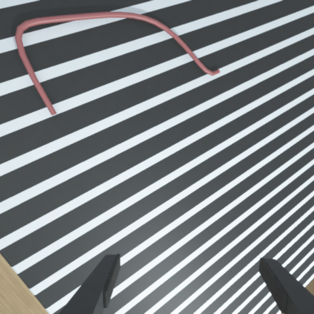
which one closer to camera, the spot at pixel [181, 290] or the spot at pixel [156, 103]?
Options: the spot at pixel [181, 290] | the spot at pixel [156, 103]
the spot at pixel [156, 103]
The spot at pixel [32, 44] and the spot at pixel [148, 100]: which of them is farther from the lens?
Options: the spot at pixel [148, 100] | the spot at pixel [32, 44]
the spot at pixel [148, 100]
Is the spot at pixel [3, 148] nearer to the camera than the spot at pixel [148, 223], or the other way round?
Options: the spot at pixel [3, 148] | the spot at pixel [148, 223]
the spot at pixel [3, 148]
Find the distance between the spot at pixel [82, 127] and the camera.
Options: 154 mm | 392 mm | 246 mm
246 mm
